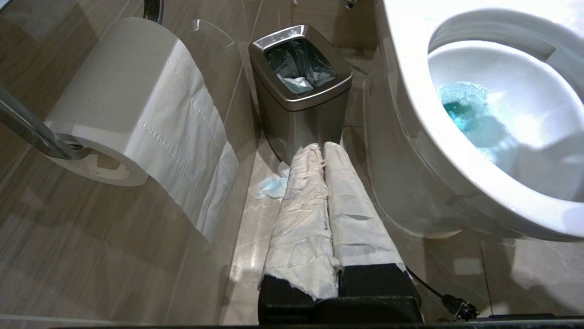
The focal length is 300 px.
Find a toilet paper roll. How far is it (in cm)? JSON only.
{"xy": [132, 109], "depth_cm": 18.4}
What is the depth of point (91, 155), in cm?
19.3
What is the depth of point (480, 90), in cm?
63.3
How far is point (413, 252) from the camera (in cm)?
75.1
